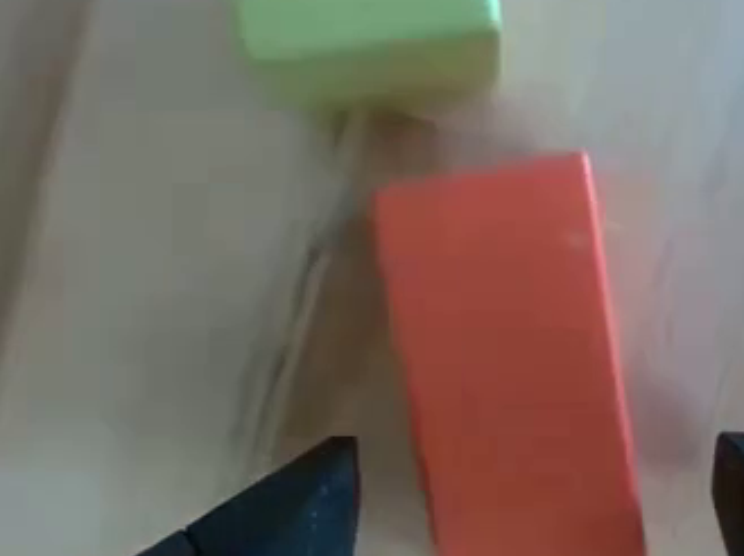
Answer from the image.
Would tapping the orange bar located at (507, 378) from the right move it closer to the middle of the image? Yes
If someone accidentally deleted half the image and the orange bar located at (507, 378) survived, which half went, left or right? Left
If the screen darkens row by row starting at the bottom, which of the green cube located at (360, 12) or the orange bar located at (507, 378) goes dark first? The orange bar
